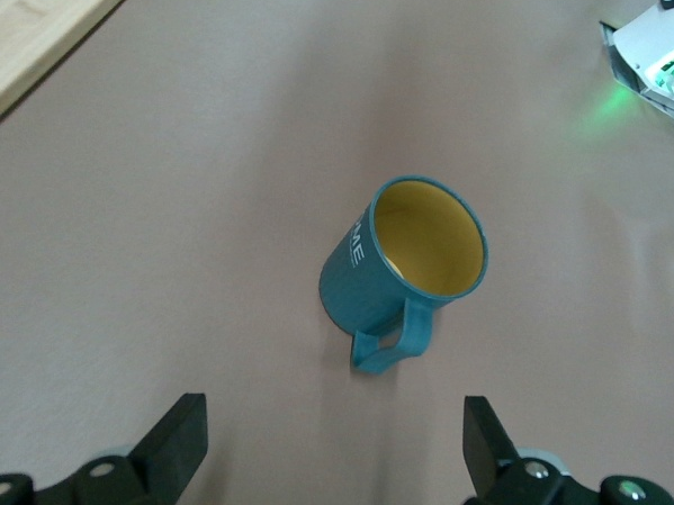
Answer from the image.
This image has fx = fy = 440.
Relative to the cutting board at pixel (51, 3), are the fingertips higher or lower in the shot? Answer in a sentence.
The fingertips are lower in the shot.
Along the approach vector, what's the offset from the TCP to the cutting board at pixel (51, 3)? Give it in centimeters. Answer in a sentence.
It's 16.8cm.
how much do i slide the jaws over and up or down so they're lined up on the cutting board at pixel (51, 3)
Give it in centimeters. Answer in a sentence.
Adjust 21.6cm to the left and 21.9cm up.
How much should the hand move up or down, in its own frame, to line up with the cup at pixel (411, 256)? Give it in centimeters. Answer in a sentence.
The gripper should go 3.7cm up.
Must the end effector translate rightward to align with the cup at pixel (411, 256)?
Yes
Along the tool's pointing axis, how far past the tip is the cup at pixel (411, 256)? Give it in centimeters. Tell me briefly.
14.9cm more.
